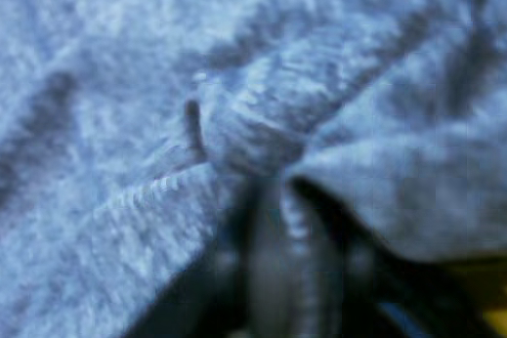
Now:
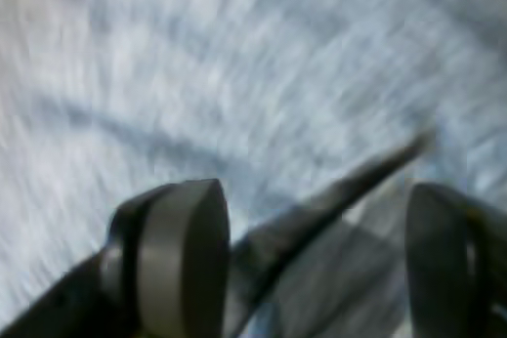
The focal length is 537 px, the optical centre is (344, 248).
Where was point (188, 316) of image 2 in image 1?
on the gripper
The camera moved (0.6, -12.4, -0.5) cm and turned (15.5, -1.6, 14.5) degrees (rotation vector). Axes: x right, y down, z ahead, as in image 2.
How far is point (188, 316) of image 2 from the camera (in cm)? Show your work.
Same point in image 1: it moves with the camera, so can't triangulate
Depth by eye: about 8.7 cm
